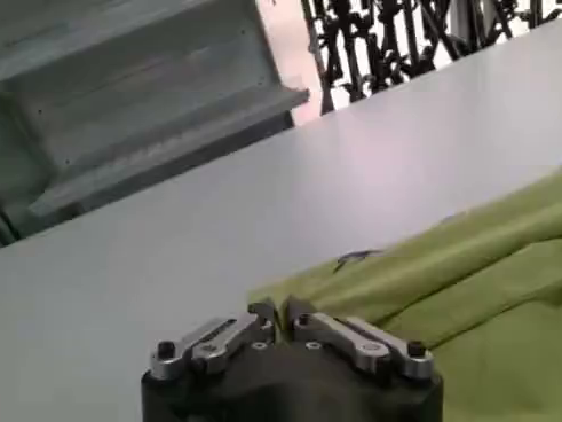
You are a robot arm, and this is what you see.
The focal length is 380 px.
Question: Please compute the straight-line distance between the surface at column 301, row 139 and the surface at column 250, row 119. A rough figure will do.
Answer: 599 millimetres

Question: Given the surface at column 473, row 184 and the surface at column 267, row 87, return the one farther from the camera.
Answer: the surface at column 267, row 87

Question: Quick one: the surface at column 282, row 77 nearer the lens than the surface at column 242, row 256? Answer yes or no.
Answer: no

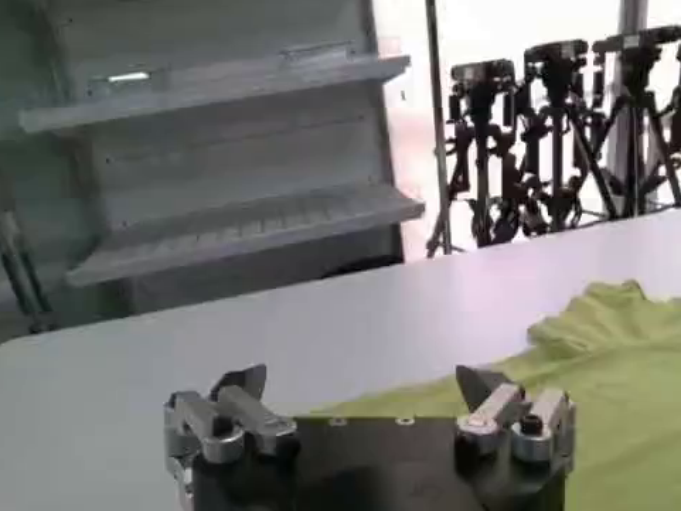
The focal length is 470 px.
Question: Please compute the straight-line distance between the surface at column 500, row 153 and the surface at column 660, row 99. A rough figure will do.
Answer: 970 millimetres

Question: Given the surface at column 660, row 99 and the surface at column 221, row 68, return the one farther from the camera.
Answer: the surface at column 660, row 99

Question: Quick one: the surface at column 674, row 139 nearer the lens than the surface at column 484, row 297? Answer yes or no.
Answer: no

